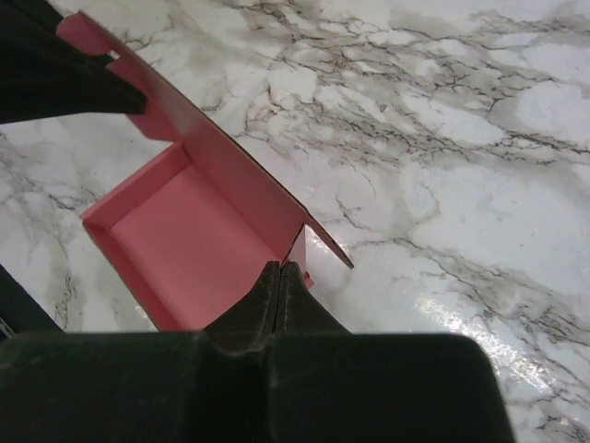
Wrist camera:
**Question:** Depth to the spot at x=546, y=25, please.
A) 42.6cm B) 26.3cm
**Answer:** B)

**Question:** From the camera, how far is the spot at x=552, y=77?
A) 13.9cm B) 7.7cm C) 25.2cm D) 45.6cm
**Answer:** C)

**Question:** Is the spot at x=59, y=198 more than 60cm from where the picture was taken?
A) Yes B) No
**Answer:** B)

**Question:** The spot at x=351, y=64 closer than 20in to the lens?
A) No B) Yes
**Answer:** B)

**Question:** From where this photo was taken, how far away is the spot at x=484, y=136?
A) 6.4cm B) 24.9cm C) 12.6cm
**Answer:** B)

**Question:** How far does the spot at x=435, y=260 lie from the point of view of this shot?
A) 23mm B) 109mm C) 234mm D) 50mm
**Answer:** C)

